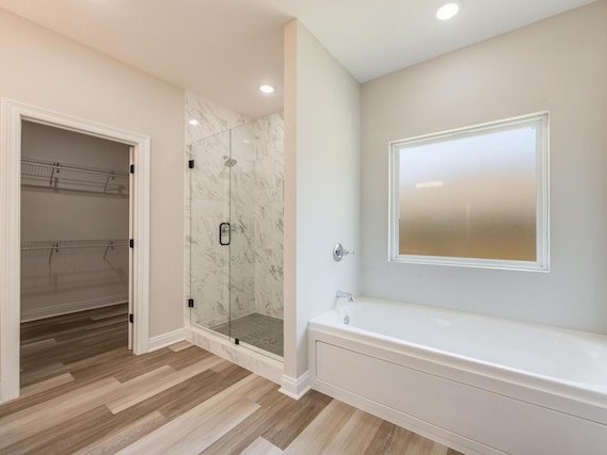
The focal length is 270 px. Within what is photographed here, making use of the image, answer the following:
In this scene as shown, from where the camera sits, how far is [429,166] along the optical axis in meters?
2.49

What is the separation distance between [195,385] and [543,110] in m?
3.35

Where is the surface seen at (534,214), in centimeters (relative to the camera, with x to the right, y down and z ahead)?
(181, -10, 200)

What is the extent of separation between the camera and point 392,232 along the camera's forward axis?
2657 millimetres

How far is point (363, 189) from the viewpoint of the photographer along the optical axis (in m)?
2.77

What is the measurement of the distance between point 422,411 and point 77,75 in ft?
11.7

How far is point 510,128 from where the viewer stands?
2096mm

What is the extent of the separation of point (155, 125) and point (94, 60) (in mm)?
641

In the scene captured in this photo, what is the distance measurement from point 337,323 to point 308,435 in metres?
0.71

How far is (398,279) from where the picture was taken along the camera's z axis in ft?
8.37

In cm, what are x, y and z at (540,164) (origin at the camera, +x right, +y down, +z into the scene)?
(182, -48, 197)

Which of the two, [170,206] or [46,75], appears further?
[170,206]

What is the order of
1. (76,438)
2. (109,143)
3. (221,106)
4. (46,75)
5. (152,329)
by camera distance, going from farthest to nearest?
(109,143) → (221,106) → (152,329) → (46,75) → (76,438)

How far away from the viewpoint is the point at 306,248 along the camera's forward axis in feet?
6.74

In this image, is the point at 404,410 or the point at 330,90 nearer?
the point at 404,410

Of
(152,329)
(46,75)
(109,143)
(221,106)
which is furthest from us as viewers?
(109,143)

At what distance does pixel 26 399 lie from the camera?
1966mm

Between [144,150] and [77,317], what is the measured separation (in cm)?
278

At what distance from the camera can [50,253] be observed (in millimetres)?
3901

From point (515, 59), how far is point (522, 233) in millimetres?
1353

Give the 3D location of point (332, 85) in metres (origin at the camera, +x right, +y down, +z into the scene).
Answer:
(0.26, -1.26, 2.36)

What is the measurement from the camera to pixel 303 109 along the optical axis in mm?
2014
